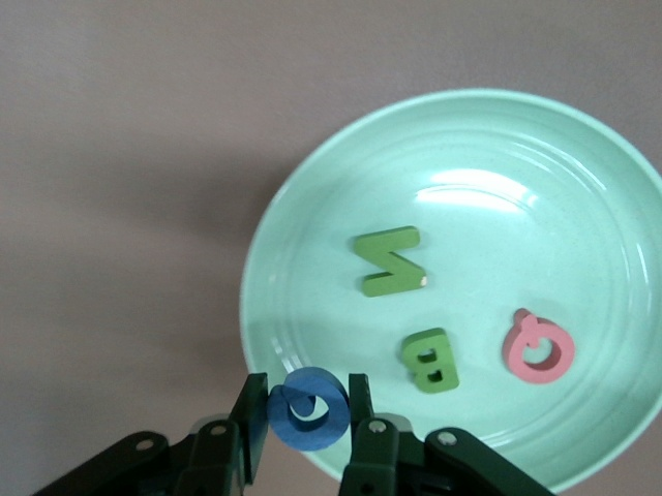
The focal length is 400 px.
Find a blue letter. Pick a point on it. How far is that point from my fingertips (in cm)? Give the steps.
Where the fingertips would meet: at (307, 395), depth: about 16.4 cm
Blue letter: at (307, 410), depth: about 14.3 cm
Forward = object depth - fingertip depth = 14.3 - 16.4 = -2.1 cm
Right of the fingertips: about 0.2 cm
Down from the fingertips: about -0.2 cm
Total distance = sqrt(forward^2 + right^2 + down^2) = sqrt((-2.1)^2 + 0.2^2 + (-0.2)^2) = 2.1 cm
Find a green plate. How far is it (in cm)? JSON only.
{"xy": [311, 249], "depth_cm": 19.3}
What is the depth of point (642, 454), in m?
0.212
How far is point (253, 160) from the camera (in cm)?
19.3
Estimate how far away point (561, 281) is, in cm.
19.1
